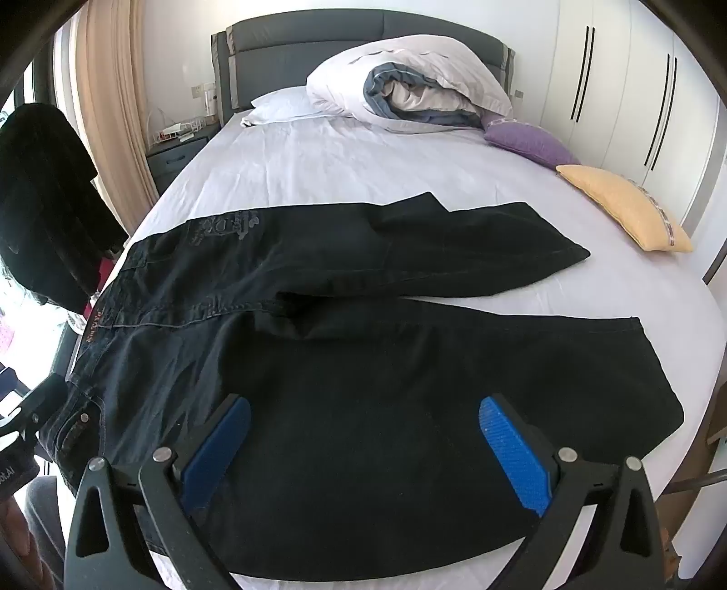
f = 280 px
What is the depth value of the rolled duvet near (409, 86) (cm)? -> 68.4 cm.
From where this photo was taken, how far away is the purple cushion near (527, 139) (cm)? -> 70.8 cm.
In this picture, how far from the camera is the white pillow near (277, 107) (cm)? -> 95.6 cm.
